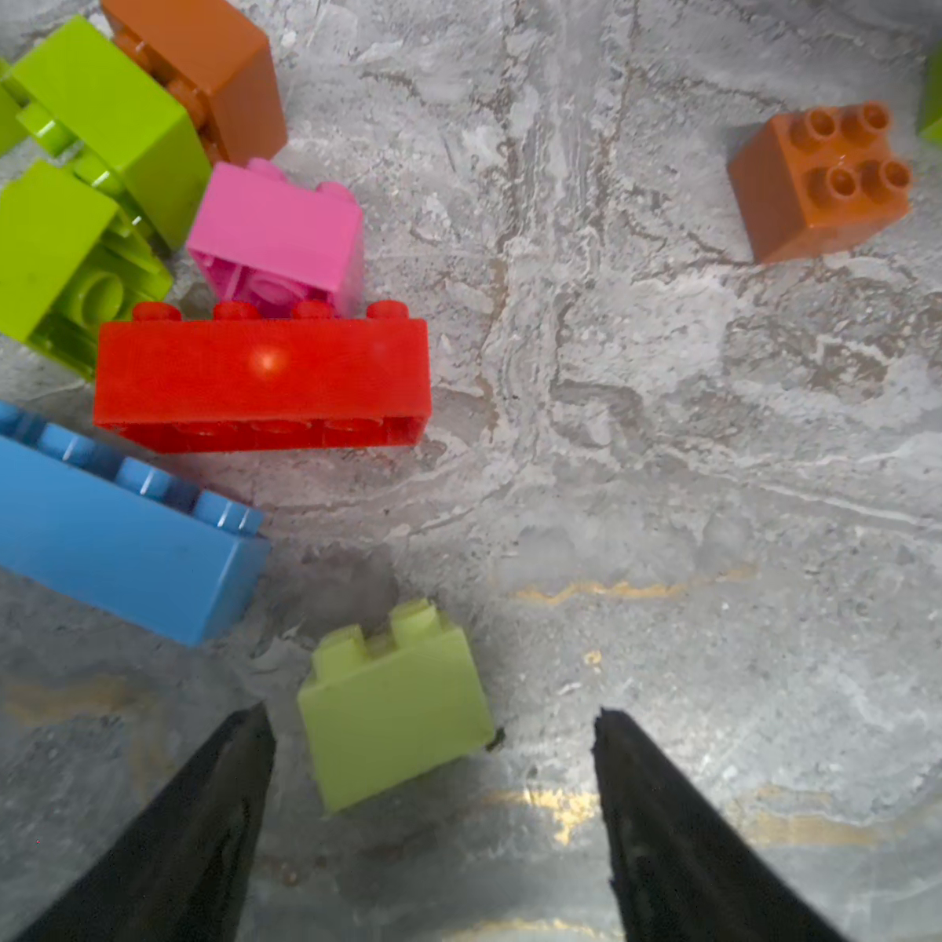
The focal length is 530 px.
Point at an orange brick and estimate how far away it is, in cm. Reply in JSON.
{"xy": [821, 181], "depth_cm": 13.7}
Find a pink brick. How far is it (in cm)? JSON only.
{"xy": [277, 237], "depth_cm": 10.8}
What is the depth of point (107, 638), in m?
0.121
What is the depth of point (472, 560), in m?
0.132
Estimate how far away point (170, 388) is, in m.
0.100
